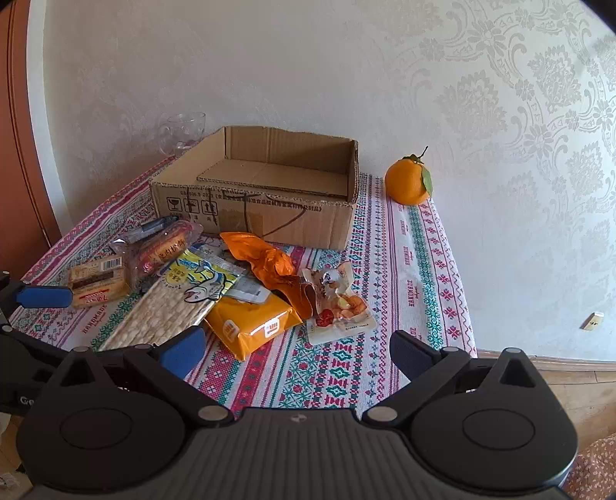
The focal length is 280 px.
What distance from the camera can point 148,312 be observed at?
21.9 cm

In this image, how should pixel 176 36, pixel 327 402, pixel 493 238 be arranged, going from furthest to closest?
pixel 493 238 > pixel 176 36 > pixel 327 402

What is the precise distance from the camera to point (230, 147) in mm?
517

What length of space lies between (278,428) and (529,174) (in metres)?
0.671

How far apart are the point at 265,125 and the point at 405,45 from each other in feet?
1.043

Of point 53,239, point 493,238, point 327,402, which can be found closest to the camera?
point 327,402

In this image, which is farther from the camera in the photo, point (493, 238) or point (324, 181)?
point (493, 238)

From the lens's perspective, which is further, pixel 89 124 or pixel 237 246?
pixel 89 124

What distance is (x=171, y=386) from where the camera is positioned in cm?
6.6

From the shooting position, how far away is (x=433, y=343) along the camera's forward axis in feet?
0.834

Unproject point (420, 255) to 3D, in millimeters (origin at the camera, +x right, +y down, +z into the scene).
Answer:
(162, -12, 366)

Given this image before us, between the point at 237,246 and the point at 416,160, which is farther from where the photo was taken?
the point at 416,160

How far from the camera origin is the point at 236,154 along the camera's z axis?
52.4 centimetres

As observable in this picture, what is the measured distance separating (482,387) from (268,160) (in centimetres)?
52.8

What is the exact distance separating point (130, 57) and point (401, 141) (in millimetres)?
636

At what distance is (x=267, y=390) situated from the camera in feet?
0.692

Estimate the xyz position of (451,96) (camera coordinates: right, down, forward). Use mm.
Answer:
(278, -308, 411)

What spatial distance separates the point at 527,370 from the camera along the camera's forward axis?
64mm

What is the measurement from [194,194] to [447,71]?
47.7 cm

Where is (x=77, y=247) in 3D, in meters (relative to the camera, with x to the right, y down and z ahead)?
(-0.311, -0.023, 0.316)

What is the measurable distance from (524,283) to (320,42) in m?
0.759

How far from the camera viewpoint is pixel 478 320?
725 mm

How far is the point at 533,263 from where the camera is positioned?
1.865 feet
